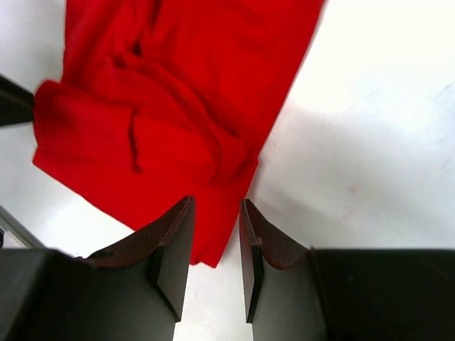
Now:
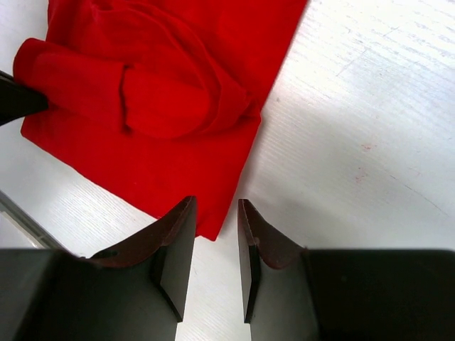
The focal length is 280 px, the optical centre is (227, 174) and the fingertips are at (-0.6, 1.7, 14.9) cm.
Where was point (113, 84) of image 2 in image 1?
[123, 127]
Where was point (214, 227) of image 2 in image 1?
[214, 256]
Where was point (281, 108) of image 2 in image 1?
[277, 152]
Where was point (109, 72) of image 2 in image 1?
[119, 116]
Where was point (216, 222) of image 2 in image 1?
[216, 252]
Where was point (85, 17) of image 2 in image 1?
[97, 64]
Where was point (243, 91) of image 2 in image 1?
[241, 143]
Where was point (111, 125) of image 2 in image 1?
[122, 163]
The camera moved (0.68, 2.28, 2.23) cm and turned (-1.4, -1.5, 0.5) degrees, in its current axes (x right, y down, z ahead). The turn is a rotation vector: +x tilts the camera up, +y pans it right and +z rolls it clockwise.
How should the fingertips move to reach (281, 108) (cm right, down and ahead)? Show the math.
Same point in image 1: (277, 152)
Lens distortion: small
With the camera's turn undone = (277, 152) rotated by (1.4, 1.5, -0.5) degrees = (284, 145)
Disparity in y = 145 − 108 = 37 px
Pixels from centre = 145 − 174 = -29 px
Depth = (focal length × move down − pixels from centre × move ahead) ÷ disparity = (280 × 2.28 − (-29) × 2.23) ÷ 37 = (638.4 − (-64.67)) ÷ 37 = 703.07 ÷ 37 = 19.0 cm
Right of the camera = (x − centre x) × depth ÷ focal length = (281 − 227) × 19.0 ÷ 280 = 3.7 cm
Down from the camera = (y − centre y) × depth ÷ focal length = (108 − 174) × 19.0 ÷ 280 = -4.5 cm
Offset = (right, down, depth) − fingertips = (3.7, -4.5, 19.0) − (-0.6, 1.7, 14.9) = (4.3, -6.2, 4.1) cm
Between the fingers? no
